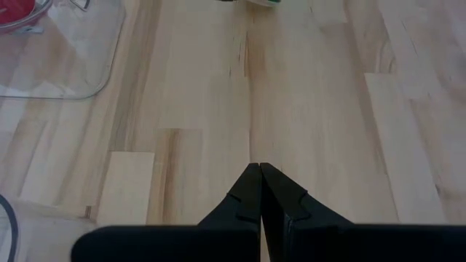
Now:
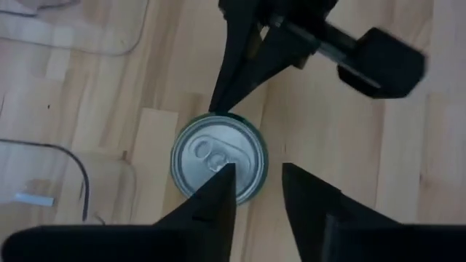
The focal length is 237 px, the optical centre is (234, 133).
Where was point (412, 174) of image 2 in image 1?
[427, 186]
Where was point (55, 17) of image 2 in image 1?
[13, 66]
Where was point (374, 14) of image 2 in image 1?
[341, 39]
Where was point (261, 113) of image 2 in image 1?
[249, 142]
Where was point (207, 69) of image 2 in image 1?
[184, 102]
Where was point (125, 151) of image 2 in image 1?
[89, 207]
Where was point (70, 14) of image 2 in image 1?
[31, 63]
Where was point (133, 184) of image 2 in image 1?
hidden
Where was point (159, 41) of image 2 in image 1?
[130, 80]
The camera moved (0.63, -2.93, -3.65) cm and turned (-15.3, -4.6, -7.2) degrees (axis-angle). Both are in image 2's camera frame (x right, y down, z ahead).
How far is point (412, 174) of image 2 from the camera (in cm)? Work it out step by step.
Match in image 1: (427, 186)
Lens distortion: small
Corrected for the turn = (427, 186) rotated by (15.3, 4.6, 7.2) degrees = (448, 149)
Disparity in x = 448 - 412 = 36 px
Pixels from centre = 448 - 234 = 214 px
Depth = (focal length · move right - pixels from centre · move ahead) / disparity = (237 · 0.63 - 214 · (-3.65)) / 36 = (149.31 - (-781.1)) / 36 = 930.41 / 36 = 25.8 cm
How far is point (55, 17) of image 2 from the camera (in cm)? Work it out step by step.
Match in image 1: (13, 66)
Lens distortion: small
Corrected for the turn = (13, 66) rotated by (15.3, 4.6, 7.2) degrees = (34, -31)
Disparity in y = -31 - 17 = -48 px
Pixels from centre = -31 - 133 = -164 px
Depth = (focal length · move down - pixels from centre · move ahead) / disparity = (237 · (-2.93) - (-164) · (-3.65)) / (-48) = (-694.41 - 598.6) / (-48) = -1293.01 / (-48) = 26.9 cm
